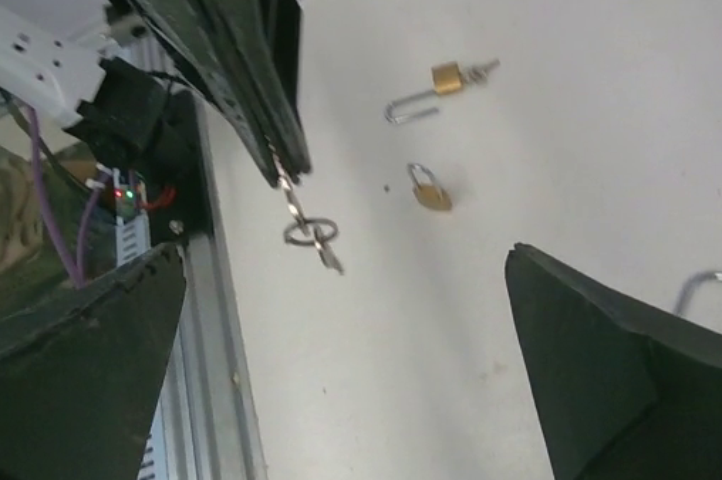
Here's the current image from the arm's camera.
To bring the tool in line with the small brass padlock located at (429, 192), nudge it right.
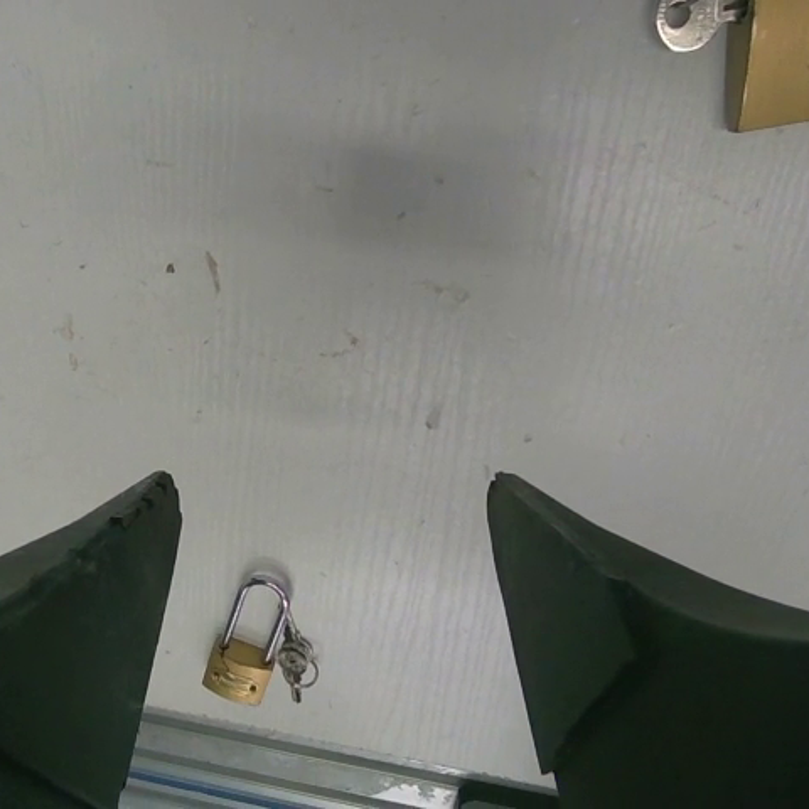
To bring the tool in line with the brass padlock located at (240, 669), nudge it left.
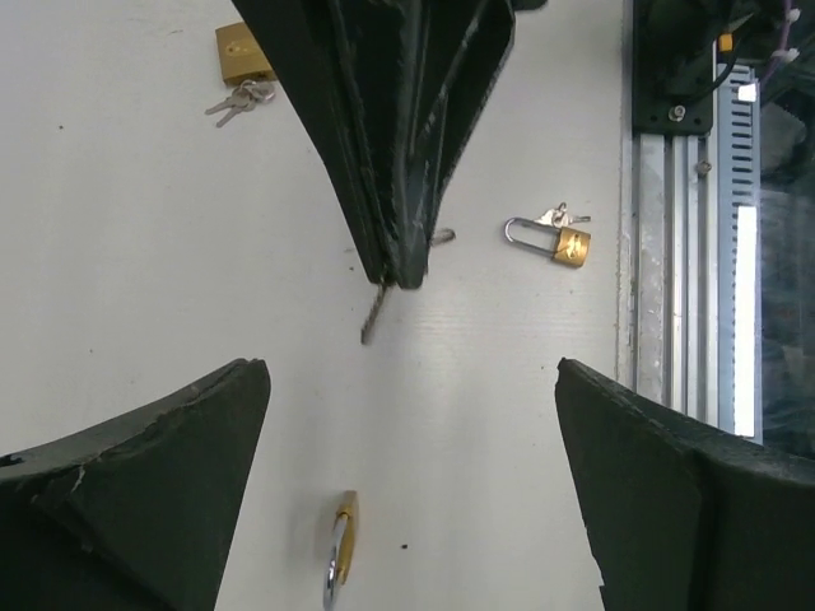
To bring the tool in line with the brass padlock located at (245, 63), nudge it left.
